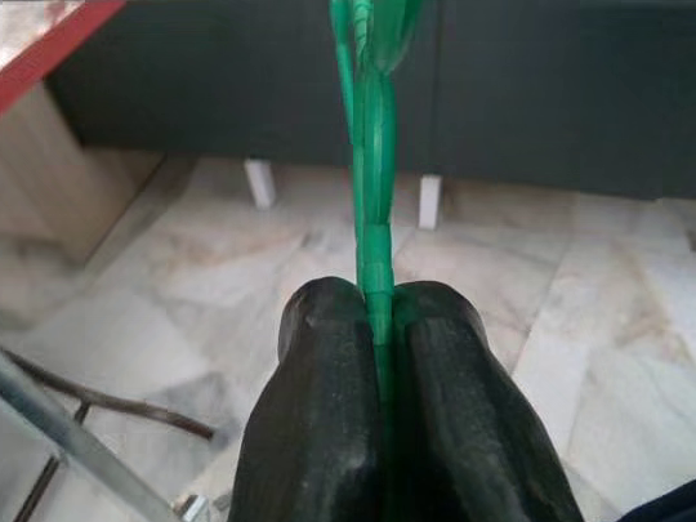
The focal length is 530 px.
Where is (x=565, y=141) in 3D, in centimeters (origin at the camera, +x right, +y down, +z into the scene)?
(34.5, -19.1, 83.2)

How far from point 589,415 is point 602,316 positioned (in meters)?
0.204

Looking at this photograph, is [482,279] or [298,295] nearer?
[298,295]

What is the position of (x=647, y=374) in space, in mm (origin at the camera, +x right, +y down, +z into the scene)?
(509, 193, 886)

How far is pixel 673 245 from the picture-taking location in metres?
1.058

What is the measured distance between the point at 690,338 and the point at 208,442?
855 millimetres

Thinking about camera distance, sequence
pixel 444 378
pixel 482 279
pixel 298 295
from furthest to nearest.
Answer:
pixel 482 279
pixel 298 295
pixel 444 378

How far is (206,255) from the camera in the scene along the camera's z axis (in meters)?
1.134

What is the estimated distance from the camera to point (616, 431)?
0.831 m

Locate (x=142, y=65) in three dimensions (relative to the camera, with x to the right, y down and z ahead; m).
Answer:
(-0.347, -0.332, 0.872)

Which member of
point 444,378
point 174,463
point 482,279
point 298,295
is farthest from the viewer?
point 482,279

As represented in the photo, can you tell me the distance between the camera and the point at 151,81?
89.7cm

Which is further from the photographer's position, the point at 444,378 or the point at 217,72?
the point at 217,72

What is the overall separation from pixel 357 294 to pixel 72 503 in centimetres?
91.8

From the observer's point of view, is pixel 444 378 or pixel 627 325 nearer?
pixel 444 378

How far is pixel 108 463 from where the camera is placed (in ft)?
1.231

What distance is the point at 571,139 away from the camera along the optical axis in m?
0.830

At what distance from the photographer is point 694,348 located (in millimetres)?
912

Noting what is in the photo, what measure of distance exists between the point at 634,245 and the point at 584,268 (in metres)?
0.128

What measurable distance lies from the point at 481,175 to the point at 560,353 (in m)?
0.343

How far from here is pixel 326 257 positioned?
3.619 feet

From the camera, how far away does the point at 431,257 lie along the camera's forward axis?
1.080 m
